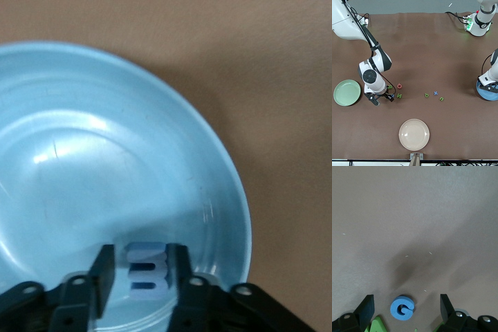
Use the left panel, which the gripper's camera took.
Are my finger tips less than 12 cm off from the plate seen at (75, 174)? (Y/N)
Y
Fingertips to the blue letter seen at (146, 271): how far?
~0.9 cm
